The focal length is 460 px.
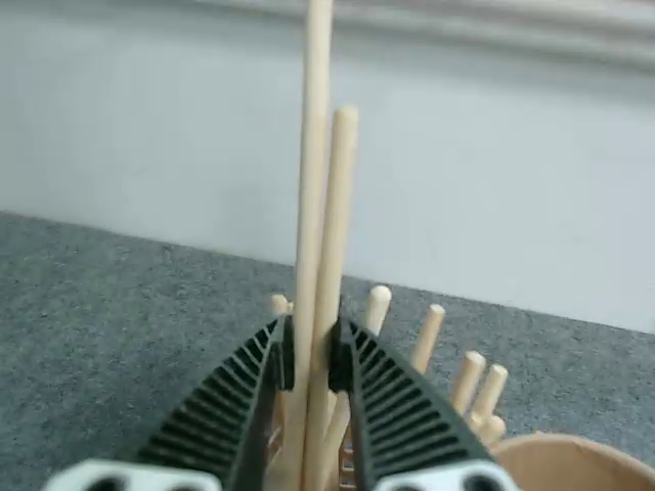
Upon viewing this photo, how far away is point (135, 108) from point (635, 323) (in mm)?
498

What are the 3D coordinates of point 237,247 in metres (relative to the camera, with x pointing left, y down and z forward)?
(0.106, 0.001, 0.479)

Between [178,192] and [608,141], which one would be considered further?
[178,192]

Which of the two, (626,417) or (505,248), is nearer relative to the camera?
(626,417)

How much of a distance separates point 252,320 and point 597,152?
0.994 ft

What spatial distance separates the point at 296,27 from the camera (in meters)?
0.343

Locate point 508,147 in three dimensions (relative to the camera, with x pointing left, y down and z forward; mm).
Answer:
(-132, -77, 364)

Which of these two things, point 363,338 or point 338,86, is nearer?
point 363,338

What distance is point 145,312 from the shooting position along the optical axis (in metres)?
0.384

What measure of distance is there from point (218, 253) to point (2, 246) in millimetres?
198

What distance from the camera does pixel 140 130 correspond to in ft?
1.391

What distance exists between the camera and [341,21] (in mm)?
333

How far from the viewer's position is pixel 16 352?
0.340 meters

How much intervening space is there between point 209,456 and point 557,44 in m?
0.332

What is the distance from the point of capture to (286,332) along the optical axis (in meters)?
0.123

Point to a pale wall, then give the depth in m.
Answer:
(512,153), 0.367 m

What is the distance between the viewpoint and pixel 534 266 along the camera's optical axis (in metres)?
0.423

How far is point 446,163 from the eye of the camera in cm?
38.3
